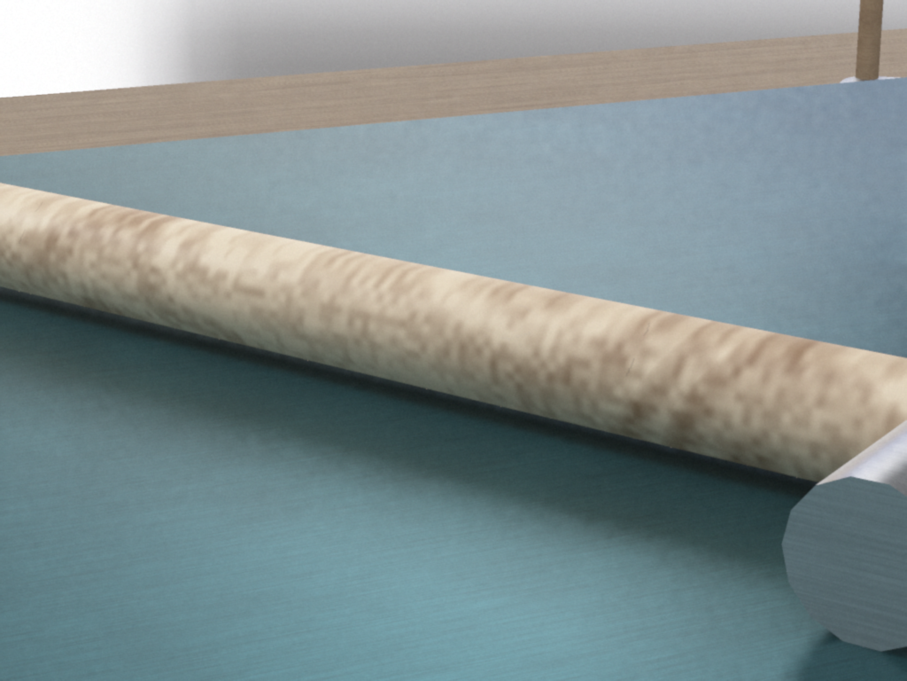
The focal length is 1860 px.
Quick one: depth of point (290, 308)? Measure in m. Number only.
0.386
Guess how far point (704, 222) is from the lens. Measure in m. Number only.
0.515
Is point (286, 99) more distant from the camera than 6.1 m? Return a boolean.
False
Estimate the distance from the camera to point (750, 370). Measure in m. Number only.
0.328
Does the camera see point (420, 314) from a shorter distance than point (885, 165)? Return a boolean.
True
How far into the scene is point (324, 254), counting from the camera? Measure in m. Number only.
0.389
